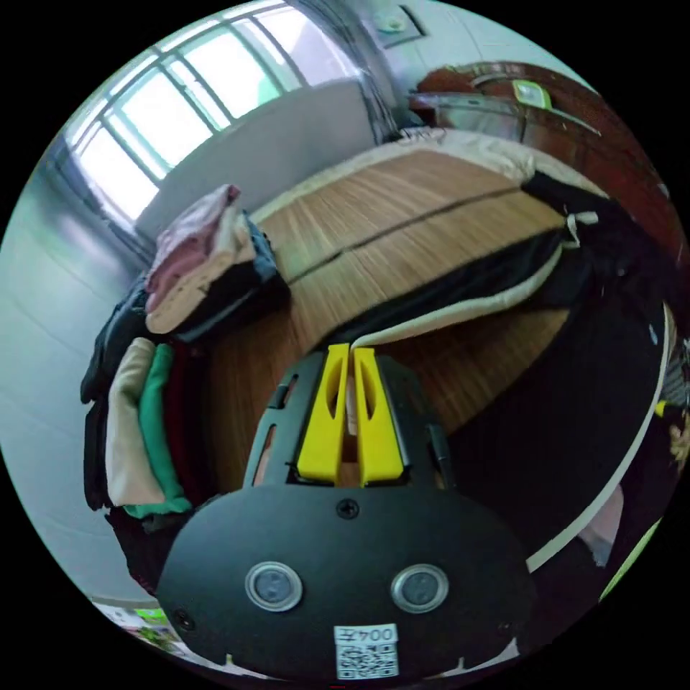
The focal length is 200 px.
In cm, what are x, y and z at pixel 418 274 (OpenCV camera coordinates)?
(17.0, -18.4, 44.8)

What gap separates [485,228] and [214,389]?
0.919 m

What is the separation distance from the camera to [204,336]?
53.3 cm

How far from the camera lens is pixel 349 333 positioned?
426 millimetres

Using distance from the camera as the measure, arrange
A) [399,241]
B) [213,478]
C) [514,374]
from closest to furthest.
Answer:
[514,374] → [213,478] → [399,241]

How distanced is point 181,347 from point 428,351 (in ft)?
2.169

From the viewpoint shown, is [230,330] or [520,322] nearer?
[520,322]

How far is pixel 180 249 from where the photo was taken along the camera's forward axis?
0.309 meters

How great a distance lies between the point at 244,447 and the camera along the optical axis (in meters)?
0.409

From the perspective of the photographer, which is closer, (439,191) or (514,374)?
(514,374)

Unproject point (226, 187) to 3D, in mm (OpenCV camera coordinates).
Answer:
(-378, -509, 435)

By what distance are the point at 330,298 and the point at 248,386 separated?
1.015 feet

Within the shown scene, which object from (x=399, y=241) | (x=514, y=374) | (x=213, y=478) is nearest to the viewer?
(x=514, y=374)

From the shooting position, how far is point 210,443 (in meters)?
0.441

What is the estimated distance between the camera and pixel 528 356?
0.958 ft

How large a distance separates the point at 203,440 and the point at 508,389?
709 millimetres

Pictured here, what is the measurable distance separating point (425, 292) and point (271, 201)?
4.315 ft

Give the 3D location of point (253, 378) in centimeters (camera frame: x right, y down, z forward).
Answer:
(-24.1, 6.7, 48.4)

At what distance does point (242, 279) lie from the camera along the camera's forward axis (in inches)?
16.96

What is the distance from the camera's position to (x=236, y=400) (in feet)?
1.557

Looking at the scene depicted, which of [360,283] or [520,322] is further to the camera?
[360,283]

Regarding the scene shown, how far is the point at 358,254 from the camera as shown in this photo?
0.544m

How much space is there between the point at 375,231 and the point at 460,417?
564 millimetres
